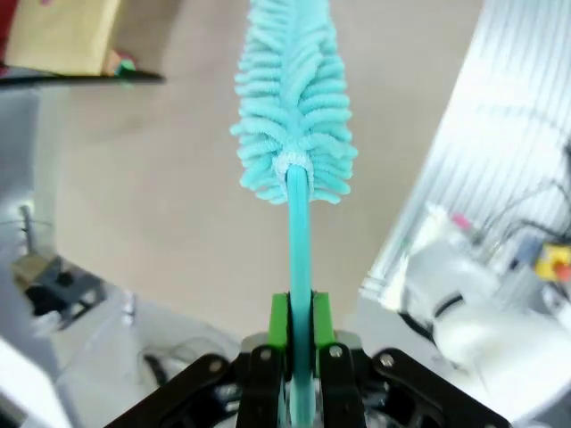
Comparing the point at <73, 312> with the point at <512, 94>, the nearer to the camera is the point at <512, 94>.
Between the point at <116, 341> and the point at <293, 379>, the one lying at greater depth is the point at <116, 341>.
Looking through the camera, the point at <253, 101> is about 6.1 in away.
From the lens, the point at <78, 210> is about 20.5 in away.
From where the picture was taken, the point at <19, 116> is about 55.7 in away.
The point at <253, 101> and the point at <78, 210> sit about 20.9 in from each other.
